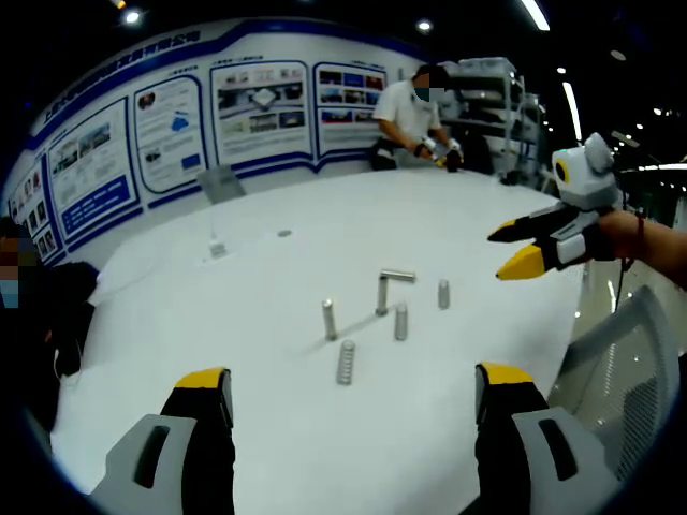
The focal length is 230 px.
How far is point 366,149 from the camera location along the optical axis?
2.483m

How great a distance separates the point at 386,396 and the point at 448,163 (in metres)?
1.636

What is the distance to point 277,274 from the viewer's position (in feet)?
1.317

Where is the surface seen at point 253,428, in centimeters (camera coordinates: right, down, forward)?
(-9.4, 16.5, 16.7)

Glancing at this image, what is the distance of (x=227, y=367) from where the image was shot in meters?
0.230

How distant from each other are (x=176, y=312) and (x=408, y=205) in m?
0.706

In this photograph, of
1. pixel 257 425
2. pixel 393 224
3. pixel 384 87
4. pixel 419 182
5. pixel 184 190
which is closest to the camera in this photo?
pixel 257 425

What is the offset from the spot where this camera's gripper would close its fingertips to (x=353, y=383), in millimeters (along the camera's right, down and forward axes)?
(2, 70, 103)

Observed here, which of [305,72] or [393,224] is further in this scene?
[305,72]

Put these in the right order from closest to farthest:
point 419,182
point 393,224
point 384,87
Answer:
1. point 393,224
2. point 419,182
3. point 384,87

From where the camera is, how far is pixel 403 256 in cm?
43.7

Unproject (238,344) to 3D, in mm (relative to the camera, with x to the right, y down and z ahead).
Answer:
(-146, 109, 262)

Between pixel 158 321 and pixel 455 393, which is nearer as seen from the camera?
pixel 455 393

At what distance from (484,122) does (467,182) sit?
1232 mm

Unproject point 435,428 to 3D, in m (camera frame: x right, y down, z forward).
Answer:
(0.082, 0.158, 0.163)

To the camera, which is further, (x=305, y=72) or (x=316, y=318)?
(x=305, y=72)

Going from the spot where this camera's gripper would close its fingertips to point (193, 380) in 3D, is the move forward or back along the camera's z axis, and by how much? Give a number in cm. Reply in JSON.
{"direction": "back", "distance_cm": 4.2}

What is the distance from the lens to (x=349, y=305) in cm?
32.6

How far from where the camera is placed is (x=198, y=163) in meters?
1.588

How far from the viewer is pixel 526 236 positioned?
22.5 centimetres

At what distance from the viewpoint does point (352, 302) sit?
33.3 centimetres

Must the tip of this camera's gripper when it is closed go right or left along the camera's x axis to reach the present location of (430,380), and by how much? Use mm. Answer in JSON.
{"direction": "right", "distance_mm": 86}

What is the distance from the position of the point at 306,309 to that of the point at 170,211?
2168 millimetres

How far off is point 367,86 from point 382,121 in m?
1.316

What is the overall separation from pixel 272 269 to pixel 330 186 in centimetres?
69.4

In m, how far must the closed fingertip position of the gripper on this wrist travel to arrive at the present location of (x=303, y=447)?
0.127

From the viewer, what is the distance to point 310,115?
1943 mm
